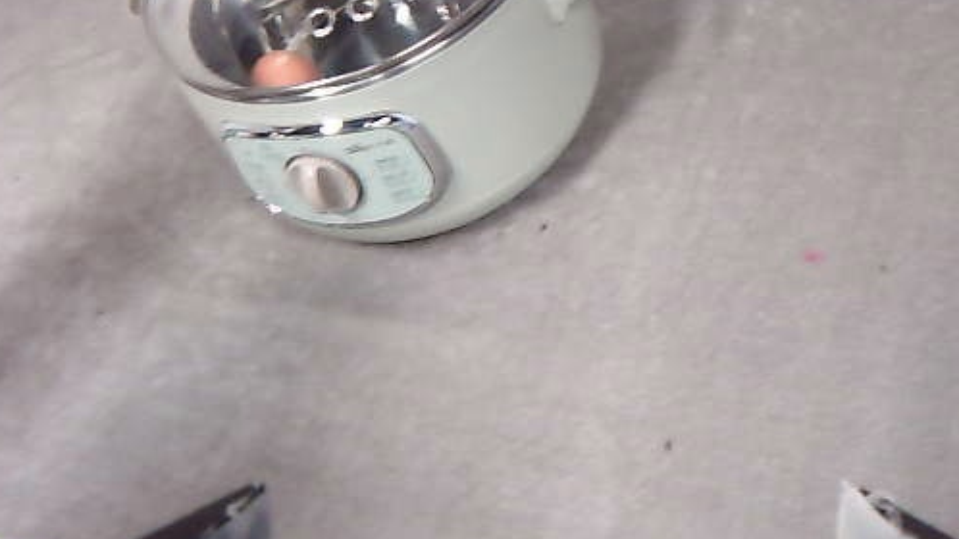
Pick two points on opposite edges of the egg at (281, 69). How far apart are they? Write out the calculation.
Physical size ≈ 3.6 cm
Opposite edges: (255, 69), (314, 69)
Size in the image = 314 - 255 = 59 px
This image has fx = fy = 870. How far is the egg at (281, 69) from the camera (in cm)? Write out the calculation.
Depth = focal length · physical size / size in the image = 870 · 3.6 / 59 = 53.1 cm
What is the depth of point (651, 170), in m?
0.526
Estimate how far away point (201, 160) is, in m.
0.621
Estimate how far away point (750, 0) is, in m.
0.579
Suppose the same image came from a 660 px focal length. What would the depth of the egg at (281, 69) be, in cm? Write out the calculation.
Depth = focal length · physical size / size in the image = 660 · 3.6 / 59 = 40.3 cm
